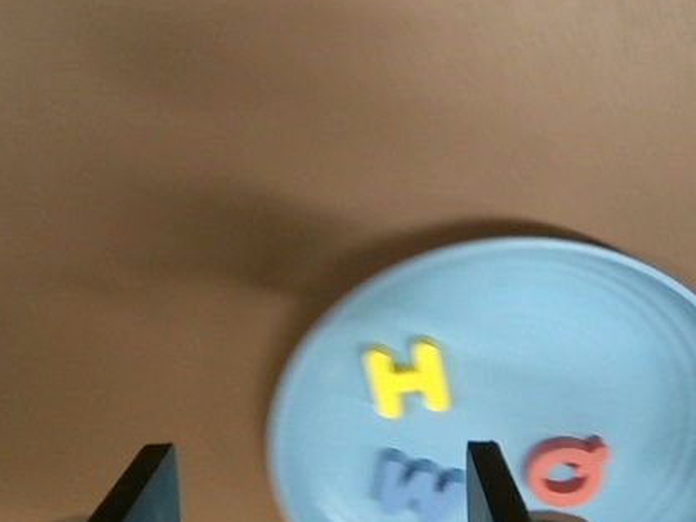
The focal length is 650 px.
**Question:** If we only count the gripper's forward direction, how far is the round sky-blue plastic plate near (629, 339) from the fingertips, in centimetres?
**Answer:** About 9.8 centimetres.

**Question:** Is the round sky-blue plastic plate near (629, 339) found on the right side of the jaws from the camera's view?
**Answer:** Yes.

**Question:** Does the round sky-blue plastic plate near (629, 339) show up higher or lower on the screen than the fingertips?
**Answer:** Higher.

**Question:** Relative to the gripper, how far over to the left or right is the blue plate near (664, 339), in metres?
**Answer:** 0.132 metres to the right.

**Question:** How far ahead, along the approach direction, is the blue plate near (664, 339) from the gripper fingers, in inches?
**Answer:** About 3.7 inches.

